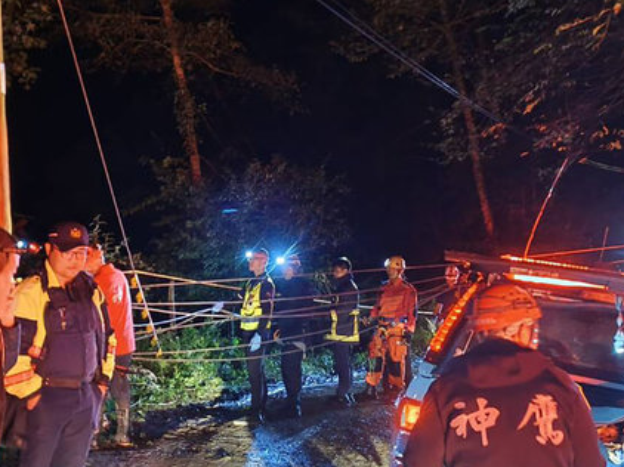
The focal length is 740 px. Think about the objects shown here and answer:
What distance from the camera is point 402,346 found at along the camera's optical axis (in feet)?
28.7

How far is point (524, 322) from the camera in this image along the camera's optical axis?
2.80 m

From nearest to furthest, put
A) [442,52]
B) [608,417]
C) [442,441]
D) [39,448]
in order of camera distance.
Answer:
[442,441], [39,448], [608,417], [442,52]

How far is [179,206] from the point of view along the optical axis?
13.6m

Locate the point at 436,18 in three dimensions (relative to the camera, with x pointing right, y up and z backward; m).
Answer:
(2.84, 4.93, -17.22)

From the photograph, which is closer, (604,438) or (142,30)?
(604,438)

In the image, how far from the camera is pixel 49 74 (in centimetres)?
2206

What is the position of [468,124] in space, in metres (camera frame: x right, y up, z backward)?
(3.56, 2.49, -17.28)

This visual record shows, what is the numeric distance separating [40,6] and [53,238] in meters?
8.16

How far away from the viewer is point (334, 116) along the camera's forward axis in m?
23.2

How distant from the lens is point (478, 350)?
108 inches

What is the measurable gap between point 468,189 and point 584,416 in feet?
62.8

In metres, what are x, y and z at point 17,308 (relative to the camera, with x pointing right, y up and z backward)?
(-1.56, -0.39, -3.81)

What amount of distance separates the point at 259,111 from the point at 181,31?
671 centimetres

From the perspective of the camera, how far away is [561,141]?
11.4m

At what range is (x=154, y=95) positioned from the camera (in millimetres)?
18293

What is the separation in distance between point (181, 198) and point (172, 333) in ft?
13.4

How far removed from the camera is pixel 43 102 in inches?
907

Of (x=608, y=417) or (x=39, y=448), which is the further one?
(x=608, y=417)

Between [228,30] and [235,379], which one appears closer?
[235,379]

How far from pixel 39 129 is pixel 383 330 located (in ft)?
59.2

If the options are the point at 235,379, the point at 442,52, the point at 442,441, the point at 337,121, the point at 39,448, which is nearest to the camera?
the point at 442,441

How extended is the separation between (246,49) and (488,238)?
308 inches
